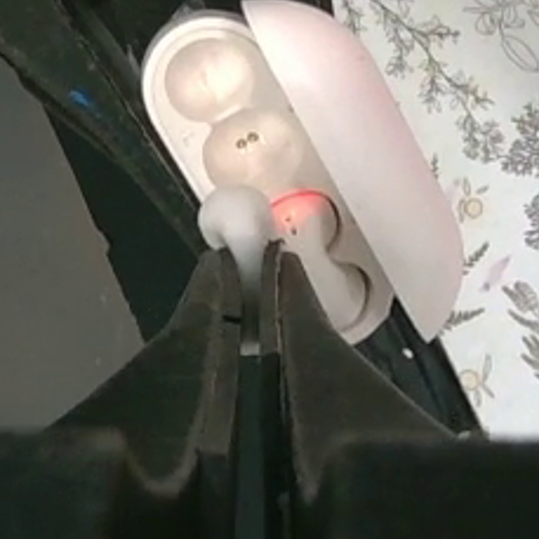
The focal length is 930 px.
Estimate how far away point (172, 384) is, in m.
0.09
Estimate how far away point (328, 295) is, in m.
0.16
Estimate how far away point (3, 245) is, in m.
0.48
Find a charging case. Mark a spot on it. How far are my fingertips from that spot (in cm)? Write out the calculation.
Where the fingertips would meet: pixel (255, 270), depth ≈ 14.9 cm
Charging case: pixel (271, 100), depth ≈ 15.6 cm
Forward = object depth − fingertip depth = 15.6 − 14.9 = 0.7 cm
Right of the fingertips ≈ 0.3 cm
Down from the fingertips ≈ -2.8 cm
Distance = √(forward² + right² + down²) = √(0.7² + 0.3² + (-2.8)²) = 2.9 cm
